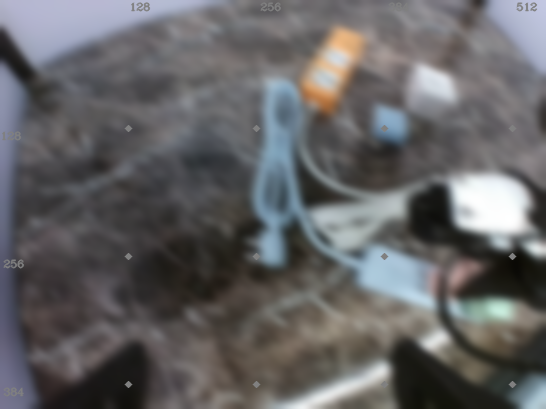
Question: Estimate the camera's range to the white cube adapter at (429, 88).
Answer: About 31.6 cm

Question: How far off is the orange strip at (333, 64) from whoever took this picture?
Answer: About 35.5 cm

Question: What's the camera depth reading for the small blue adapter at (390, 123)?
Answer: About 32.7 cm

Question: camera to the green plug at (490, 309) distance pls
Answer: About 20.6 cm

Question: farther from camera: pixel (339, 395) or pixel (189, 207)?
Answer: Pixel (189, 207)

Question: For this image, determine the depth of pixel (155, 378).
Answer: About 24.7 cm

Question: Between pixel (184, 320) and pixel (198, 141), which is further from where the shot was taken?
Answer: Pixel (198, 141)

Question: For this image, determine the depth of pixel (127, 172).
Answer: About 32.7 cm

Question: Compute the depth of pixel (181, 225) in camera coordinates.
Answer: About 30.5 cm

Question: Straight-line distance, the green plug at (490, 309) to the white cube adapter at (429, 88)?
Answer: About 27.1 cm

